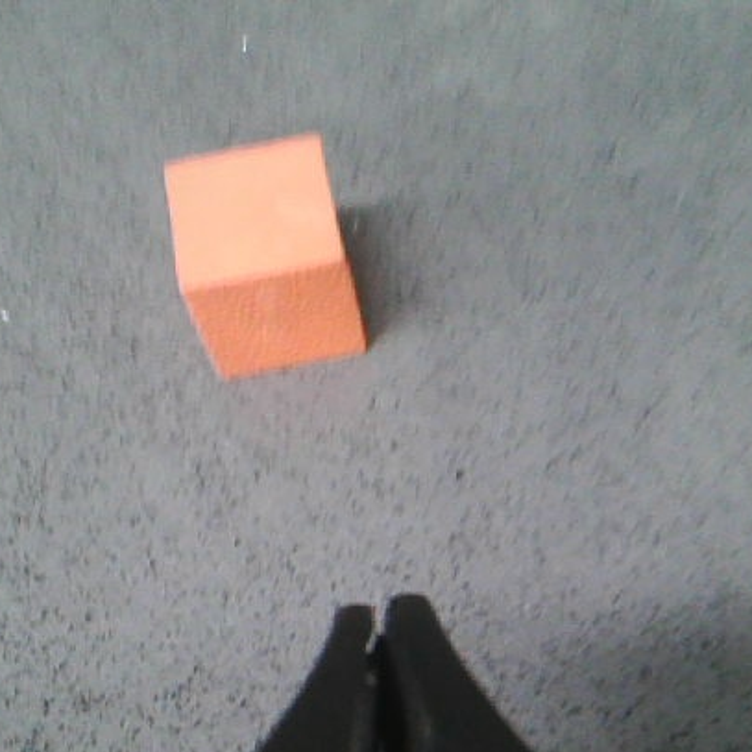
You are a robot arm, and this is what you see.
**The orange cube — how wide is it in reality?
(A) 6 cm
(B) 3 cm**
(A)

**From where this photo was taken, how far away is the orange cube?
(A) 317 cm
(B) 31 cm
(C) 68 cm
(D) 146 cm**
(B)

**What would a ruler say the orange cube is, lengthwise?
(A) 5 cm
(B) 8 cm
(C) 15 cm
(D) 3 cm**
(B)

